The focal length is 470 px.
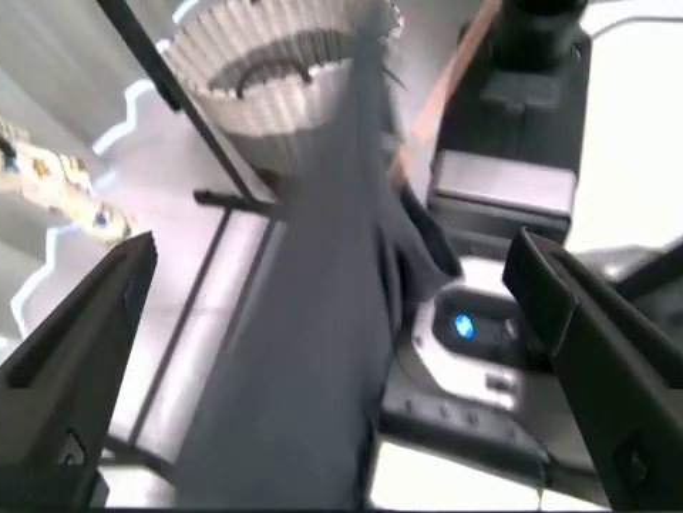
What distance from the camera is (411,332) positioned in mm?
461

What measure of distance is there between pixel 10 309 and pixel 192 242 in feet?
1.949

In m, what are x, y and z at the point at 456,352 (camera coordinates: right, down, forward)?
(0.108, 0.092, 0.453)

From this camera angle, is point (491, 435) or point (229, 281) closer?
point (491, 435)

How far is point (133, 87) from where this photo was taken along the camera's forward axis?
159.6 cm

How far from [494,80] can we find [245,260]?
2.838ft

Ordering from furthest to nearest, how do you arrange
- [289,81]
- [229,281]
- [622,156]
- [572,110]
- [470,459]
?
1. [229,281]
2. [622,156]
3. [289,81]
4. [572,110]
5. [470,459]

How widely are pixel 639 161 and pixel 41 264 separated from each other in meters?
1.623

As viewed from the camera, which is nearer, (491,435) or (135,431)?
(491,435)

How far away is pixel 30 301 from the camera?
4.339ft

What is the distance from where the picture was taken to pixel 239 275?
4.092ft

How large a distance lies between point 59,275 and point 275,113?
0.919 metres

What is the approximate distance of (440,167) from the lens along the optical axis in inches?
20.30

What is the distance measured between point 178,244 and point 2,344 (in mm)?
608

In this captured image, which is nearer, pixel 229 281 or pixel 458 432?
pixel 458 432

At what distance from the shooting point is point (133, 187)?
1435mm

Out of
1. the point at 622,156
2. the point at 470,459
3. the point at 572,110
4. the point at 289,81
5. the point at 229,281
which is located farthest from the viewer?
the point at 229,281

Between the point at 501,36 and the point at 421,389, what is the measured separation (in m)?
0.391

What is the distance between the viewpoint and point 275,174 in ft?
3.832

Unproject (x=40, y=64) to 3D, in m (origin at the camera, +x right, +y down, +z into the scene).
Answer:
(-0.862, -0.551, 1.237)

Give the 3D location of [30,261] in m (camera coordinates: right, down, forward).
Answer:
(-0.950, 0.016, 1.317)

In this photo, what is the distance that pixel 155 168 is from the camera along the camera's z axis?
145.1 centimetres

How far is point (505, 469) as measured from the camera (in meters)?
0.406
